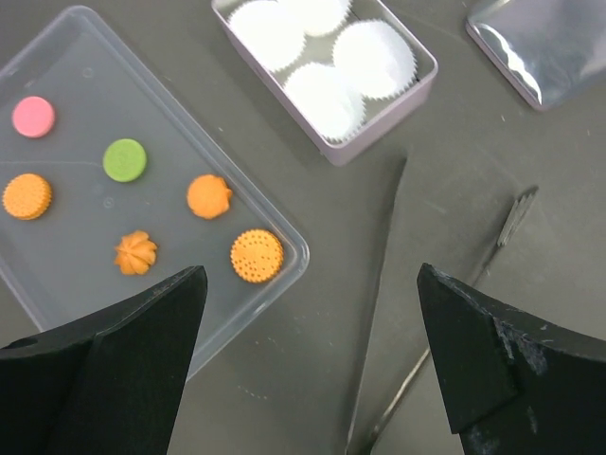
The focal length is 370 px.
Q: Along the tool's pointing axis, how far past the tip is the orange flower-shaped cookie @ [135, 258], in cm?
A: 12.0 centimeters
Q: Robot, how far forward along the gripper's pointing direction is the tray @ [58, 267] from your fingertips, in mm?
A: 126 millimeters
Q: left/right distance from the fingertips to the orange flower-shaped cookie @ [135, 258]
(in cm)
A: 16.6 centimeters to the left
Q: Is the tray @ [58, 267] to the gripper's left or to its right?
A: left
